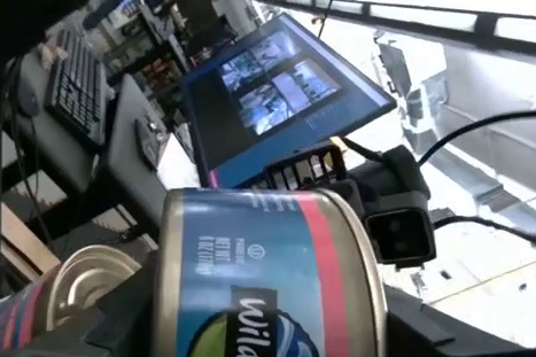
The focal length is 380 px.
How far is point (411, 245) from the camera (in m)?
0.29
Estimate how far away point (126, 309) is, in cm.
7.3
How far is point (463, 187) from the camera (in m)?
3.55
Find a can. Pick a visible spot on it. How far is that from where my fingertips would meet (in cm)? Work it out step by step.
Where the fingertips would meet: pixel (249, 272), depth ≈ 10.9 cm
Can: pixel (270, 304), depth ≈ 7.3 cm
Forward = object depth - fingertip depth = 7.3 - 10.9 = -3.6 cm
Right of the fingertips ≈ 0.1 cm
Down from the fingertips ≈ 0.0 cm
Straight-line distance = √(forward² + right² + down²) = √((-3.6)² + 0.1² + 0.0²) = 3.6 cm
